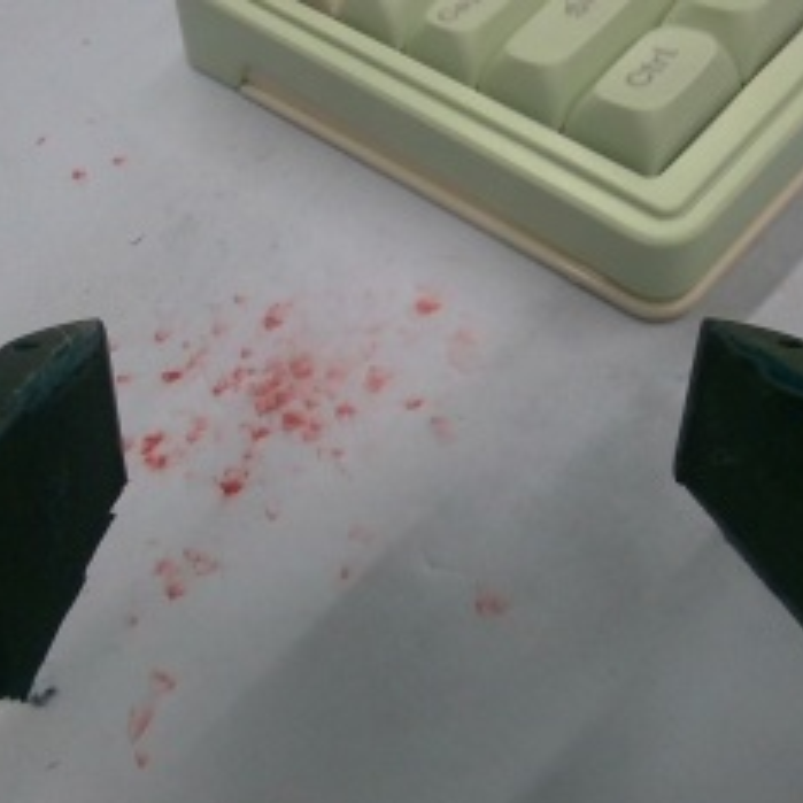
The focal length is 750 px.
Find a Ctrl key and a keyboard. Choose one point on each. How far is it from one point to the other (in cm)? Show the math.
Ctrl key: at (659, 94), depth ≈ 11.3 cm
Keyboard: at (618, 129), depth ≈ 11.6 cm
Difference across the image ≈ 0.7 cm
Depth difference = 11.6 − 11.3 = 0.3 cm
Total distance = √(difference across the image² + depth difference²) = √(0.7² + 0.3²) = 0.8 cm
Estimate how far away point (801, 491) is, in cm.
8.0
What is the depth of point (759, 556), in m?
0.086
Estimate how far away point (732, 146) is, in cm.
11.4
